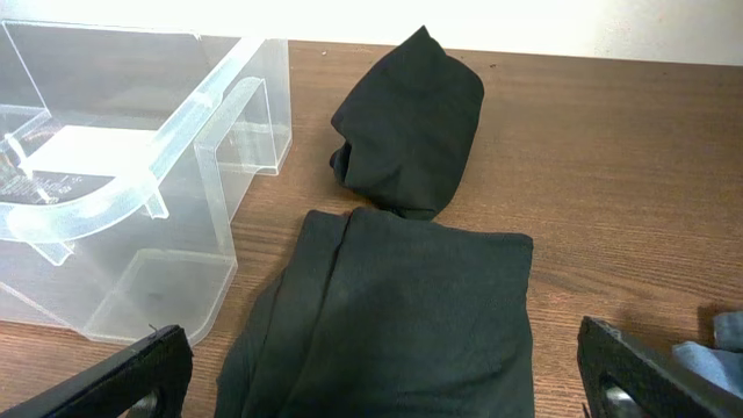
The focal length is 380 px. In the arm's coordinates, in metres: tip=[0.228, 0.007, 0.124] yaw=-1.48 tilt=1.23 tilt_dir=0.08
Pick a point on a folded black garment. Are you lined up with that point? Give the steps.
Folded black garment: at (395, 314)
Spot straight below the gripper: below the image
Error right in the image ≈ 0.019 m
Error up in the image ≈ 0.076 m
Image right, in the arm's axes = (cos(yaw), sin(yaw)) = (cos(-1.48), sin(-1.48)) = (0.091, -0.996)
Image up, in the arm's axes = (-sin(yaw), cos(yaw)) = (0.996, 0.091)
Move = error right × image right + error up × image up = 0.019 × (0.091, -0.996) + 0.076 × (0.996, 0.091) = (0.077, -0.012) m
New position = tip + move = (0.228, 0.007) + (0.077, -0.012) = (0.305, -0.005) m
Distance to move = √(0.077² + (-0.012)²) = 0.078 m
Lined up (within 0.02 m)? 0.078 ≥ 0.02, so no
